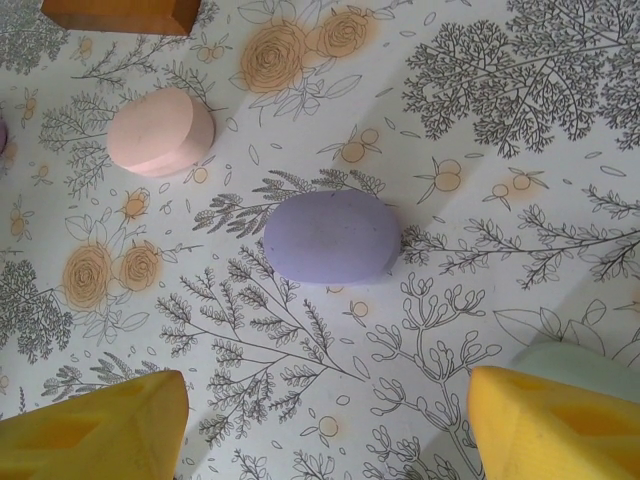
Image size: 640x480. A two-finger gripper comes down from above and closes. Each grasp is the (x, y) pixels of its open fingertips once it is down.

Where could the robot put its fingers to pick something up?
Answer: [[184, 79], [190, 193]]

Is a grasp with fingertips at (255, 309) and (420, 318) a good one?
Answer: No

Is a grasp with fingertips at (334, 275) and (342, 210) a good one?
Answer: No

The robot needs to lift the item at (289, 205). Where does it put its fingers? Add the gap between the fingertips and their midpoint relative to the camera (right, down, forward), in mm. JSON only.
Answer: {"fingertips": [[330, 311], [346, 177]], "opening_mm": 63, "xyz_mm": [7, 2, 181]}

